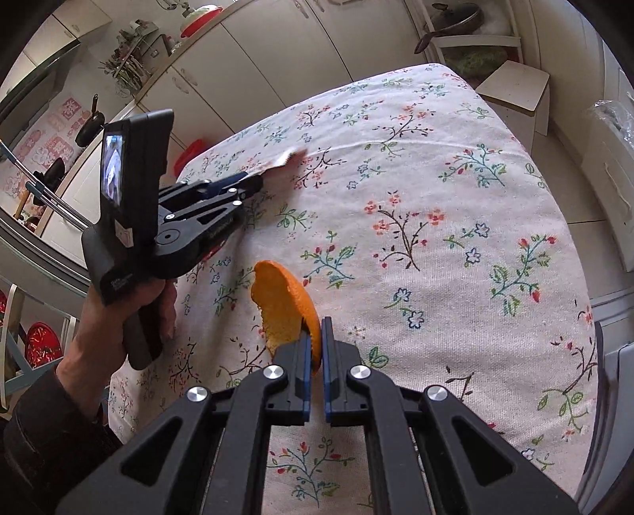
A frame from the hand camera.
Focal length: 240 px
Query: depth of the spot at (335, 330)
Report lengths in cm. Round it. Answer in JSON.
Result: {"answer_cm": 13}
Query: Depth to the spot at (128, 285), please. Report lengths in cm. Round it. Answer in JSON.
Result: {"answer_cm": 11}
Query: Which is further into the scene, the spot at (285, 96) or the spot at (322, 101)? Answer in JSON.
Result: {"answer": "spot at (285, 96)"}
